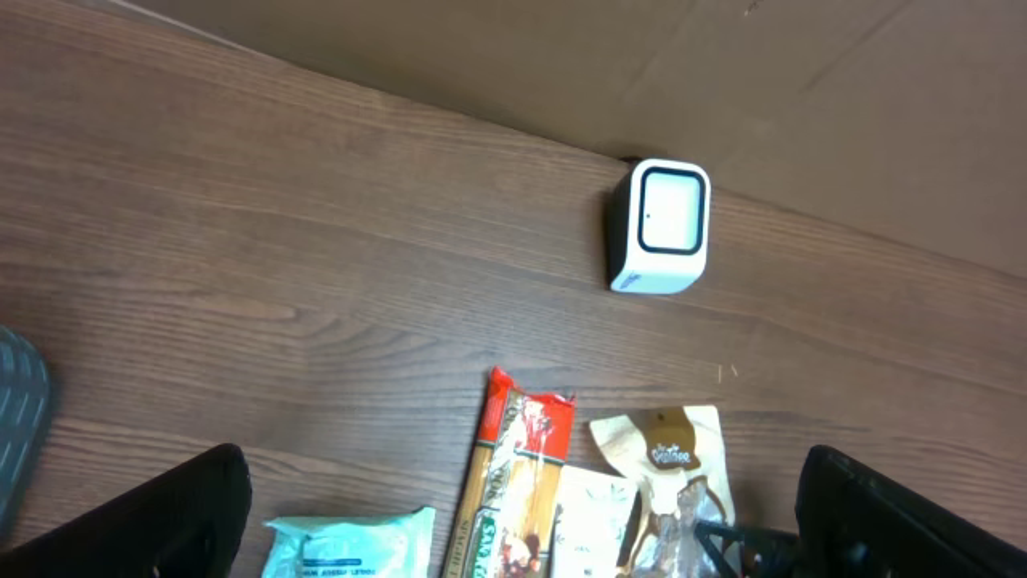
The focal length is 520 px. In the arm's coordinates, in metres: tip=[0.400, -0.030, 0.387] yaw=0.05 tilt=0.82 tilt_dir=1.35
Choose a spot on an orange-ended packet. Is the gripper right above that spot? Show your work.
Orange-ended packet: pixel (507, 504)
Where the gripper would land: (386, 466)
Offset right in the picture ≈ 0.101 m
Offset up in the picture ≈ -0.030 m
Picture right, in the arm's axes = (cos(yaw), sin(yaw)) = (cos(0.05), sin(0.05)) = (0.999, 0.050)
Picture up, in the arm's axes = (-sin(yaw), cos(yaw)) = (-0.050, 0.999)
Move = offset right × picture right + offset up × picture up = 0.101 × (0.999, 0.050) + (-0.030) × (-0.050, 0.999) = (0.102, -0.025) m
Goal = tip + move = (0.400, -0.030) + (0.102, -0.025) = (0.502, -0.055) m
Length of the move = √(0.102² + (-0.025)²) = 0.105 m
Lined up (within 0.02 m)? 0.105 ≥ 0.02, so no
